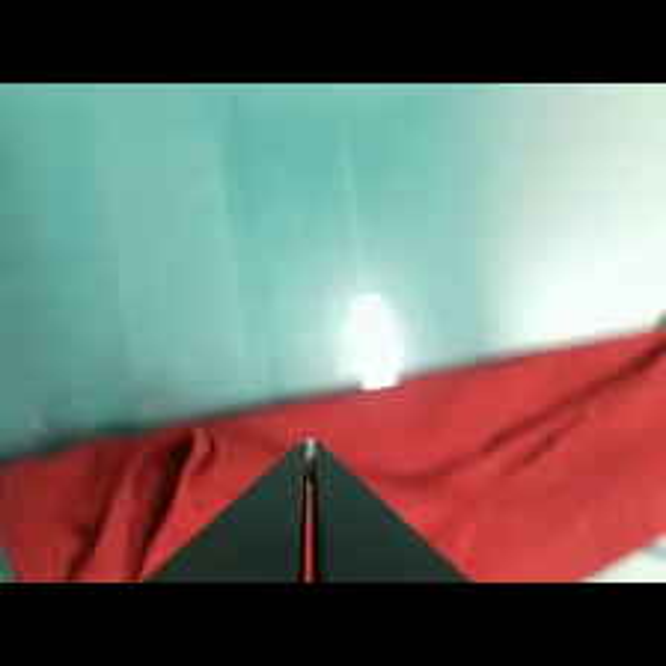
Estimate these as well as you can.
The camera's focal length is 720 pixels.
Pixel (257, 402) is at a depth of 35.8 centimetres.
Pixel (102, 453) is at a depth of 31.0 centimetres.
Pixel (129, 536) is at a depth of 31.5 centimetres.
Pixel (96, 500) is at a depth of 30.8 centimetres.
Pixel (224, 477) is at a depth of 33.6 centimetres.
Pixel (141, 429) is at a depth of 32.4 centimetres.
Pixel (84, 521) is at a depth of 30.5 centimetres.
